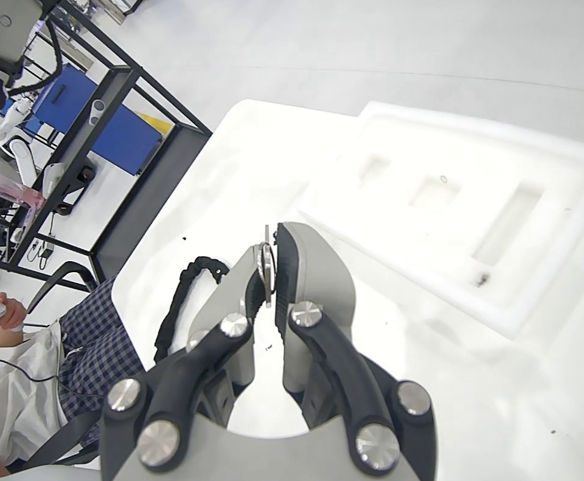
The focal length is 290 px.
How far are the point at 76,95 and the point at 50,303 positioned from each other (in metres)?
1.612

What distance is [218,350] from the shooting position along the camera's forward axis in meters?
0.078

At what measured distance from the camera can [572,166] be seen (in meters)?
0.289

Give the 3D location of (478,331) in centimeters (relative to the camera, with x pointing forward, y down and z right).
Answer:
(30.8, 9.6, 19.6)

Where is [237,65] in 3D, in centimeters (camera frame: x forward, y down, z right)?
(205.0, -125.2, -40.2)

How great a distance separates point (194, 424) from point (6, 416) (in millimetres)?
931

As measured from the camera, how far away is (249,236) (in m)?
0.528

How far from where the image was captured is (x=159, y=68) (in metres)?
2.881

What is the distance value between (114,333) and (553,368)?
829 millimetres

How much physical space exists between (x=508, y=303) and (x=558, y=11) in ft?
4.616

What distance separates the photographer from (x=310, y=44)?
1701 mm

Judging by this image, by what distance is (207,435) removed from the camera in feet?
0.198

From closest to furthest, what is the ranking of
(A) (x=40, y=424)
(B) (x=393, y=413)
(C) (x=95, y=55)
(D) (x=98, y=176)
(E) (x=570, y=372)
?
(B) (x=393, y=413), (E) (x=570, y=372), (A) (x=40, y=424), (C) (x=95, y=55), (D) (x=98, y=176)

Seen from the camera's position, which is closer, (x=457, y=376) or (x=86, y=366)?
(x=457, y=376)

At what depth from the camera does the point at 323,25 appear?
1.712 m

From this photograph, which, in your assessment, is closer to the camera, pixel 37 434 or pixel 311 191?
pixel 311 191

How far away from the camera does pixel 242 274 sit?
10.8 cm

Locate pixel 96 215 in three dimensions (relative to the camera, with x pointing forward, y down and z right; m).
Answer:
(2.428, -0.214, -1.719)

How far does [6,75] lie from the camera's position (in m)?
0.210

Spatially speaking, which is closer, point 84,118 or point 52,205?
point 52,205

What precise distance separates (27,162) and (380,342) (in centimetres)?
297.5

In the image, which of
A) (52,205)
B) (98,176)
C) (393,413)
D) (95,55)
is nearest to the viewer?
(393,413)

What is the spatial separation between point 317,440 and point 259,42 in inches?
96.15
